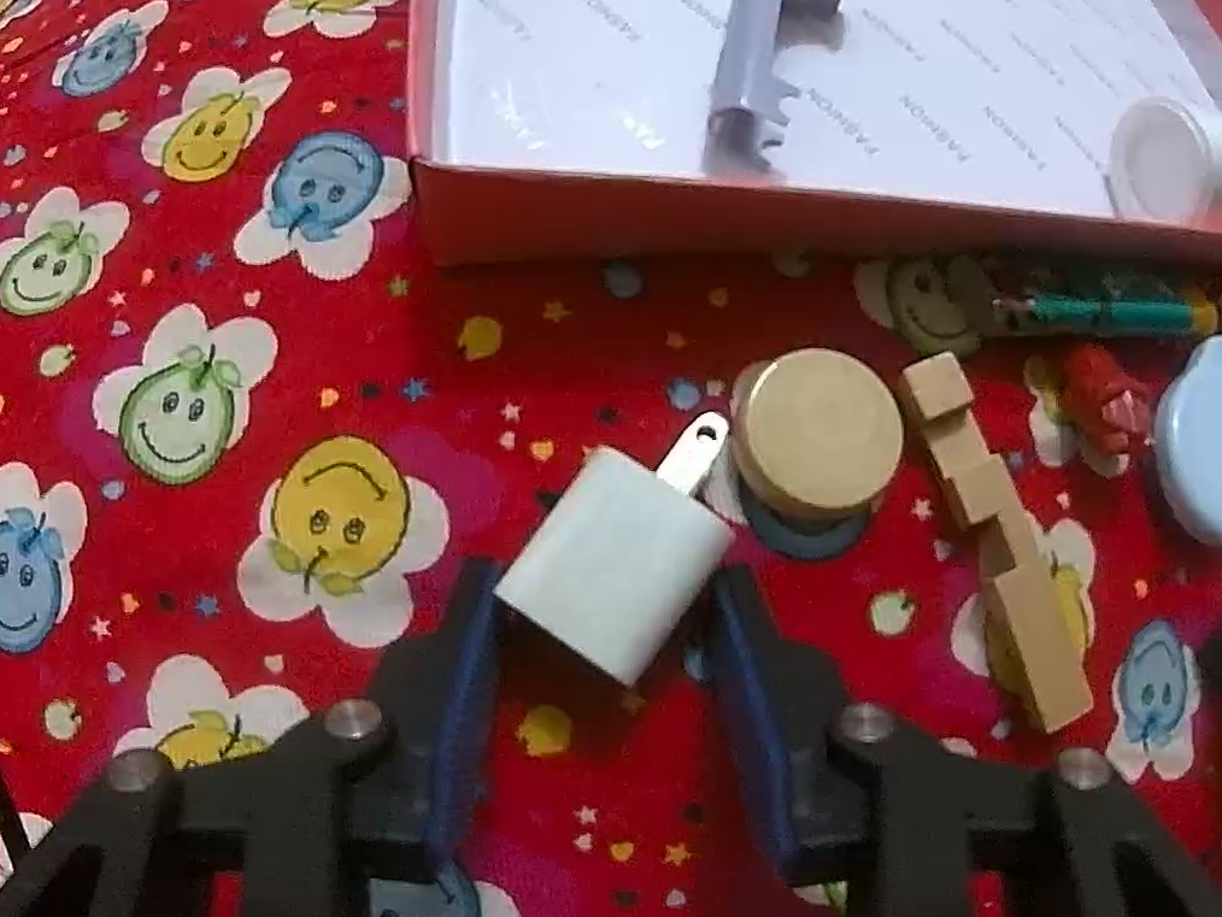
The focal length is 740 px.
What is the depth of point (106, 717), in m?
0.105
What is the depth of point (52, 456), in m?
0.121
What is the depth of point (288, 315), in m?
0.140
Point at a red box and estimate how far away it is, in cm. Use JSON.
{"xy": [751, 224], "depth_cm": 13.0}
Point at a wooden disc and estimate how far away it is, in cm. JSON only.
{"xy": [816, 430], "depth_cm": 12.5}
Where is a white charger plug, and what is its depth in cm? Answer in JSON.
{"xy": [617, 587], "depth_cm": 10.3}
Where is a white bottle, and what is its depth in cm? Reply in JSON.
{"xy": [1191, 159], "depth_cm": 13.1}
